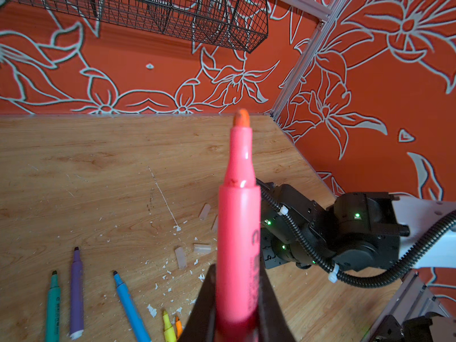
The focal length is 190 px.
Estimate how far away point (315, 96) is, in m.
0.775
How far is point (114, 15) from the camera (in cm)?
41.9
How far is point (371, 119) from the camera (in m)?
0.628
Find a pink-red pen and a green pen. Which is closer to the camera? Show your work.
Pink-red pen: pixel (239, 225), depth ≈ 6.4 cm
Green pen: pixel (53, 305), depth ≈ 27.7 cm
Depths: 6.4 < 27.7
Closer: pink-red pen
